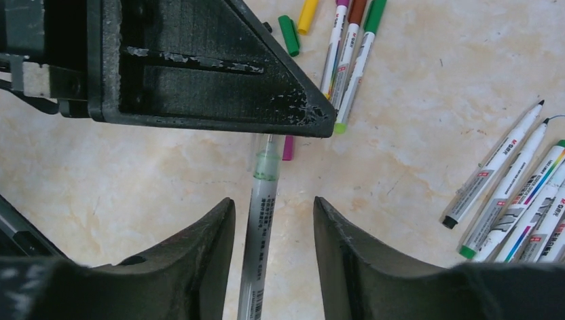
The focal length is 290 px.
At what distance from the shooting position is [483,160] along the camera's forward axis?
0.25 m

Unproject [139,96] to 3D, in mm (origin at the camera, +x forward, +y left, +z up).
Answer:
(104, 51, 22)

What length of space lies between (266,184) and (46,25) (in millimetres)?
88

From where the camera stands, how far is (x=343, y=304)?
0.08 meters

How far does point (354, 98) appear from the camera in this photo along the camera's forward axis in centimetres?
27.7

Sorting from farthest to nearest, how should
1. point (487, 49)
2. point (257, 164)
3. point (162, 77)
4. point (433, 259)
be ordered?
point (487, 49) > point (433, 259) > point (257, 164) > point (162, 77)

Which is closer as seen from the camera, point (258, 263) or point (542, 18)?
point (258, 263)

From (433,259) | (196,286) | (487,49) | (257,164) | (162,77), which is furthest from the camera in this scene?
(487,49)

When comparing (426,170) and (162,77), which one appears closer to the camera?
(162,77)

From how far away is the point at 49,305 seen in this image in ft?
0.11

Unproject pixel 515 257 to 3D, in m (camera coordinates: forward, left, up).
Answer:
(0.225, -0.181, -0.076)

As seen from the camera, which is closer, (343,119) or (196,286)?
(196,286)

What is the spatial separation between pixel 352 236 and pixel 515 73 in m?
0.26

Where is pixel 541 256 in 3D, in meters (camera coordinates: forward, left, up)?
(0.222, -0.199, -0.074)

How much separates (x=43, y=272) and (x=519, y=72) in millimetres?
338

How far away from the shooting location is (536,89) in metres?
0.25

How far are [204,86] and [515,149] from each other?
0.27 metres

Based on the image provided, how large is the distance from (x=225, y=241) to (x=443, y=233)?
204mm

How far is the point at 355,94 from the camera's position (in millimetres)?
271

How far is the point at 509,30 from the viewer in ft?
0.87

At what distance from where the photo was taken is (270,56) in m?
0.11

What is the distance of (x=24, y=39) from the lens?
3.21 inches

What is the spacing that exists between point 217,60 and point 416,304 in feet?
0.31
